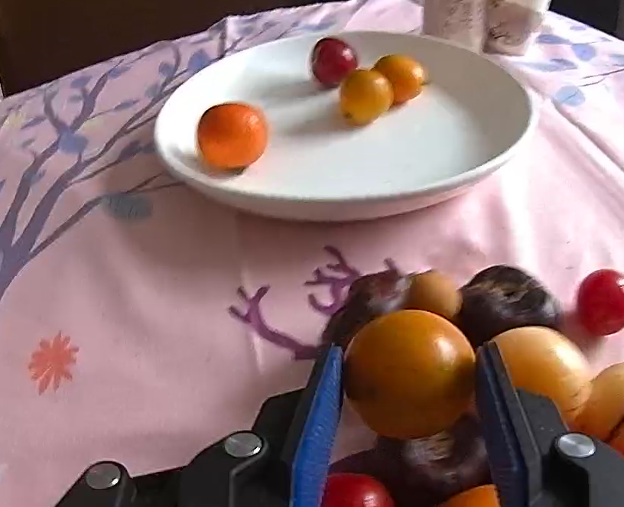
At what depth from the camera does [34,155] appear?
14.13 inches

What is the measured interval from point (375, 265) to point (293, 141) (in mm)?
124

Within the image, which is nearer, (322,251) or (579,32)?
(322,251)

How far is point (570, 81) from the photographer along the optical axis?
355 mm

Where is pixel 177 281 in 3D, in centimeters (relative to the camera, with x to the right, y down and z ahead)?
(-6.9, 1.4, 23.5)

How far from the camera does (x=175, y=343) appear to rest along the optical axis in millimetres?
207

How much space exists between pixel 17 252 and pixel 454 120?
0.316 meters

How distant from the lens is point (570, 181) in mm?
262

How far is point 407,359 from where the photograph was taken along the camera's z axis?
112 millimetres

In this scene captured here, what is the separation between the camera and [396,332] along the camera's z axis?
11.7 centimetres

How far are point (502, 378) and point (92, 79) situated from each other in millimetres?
504

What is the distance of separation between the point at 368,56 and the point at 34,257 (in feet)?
1.011

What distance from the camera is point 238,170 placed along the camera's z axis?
0.947 feet

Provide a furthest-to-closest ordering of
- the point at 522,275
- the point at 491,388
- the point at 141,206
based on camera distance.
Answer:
the point at 141,206 → the point at 522,275 → the point at 491,388

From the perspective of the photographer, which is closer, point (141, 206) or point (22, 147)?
point (141, 206)

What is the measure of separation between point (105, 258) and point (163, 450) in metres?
0.124

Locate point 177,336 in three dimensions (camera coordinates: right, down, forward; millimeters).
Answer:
(-63, 38, 210)

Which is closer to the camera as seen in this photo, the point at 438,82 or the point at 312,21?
the point at 438,82

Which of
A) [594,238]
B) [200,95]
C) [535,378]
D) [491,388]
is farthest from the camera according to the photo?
[200,95]

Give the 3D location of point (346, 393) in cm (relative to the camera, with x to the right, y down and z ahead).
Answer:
(0.8, 3.6, 11.9)

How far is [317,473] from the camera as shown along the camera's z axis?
3.27 inches

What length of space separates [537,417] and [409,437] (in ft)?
0.142

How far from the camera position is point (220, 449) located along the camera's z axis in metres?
0.078
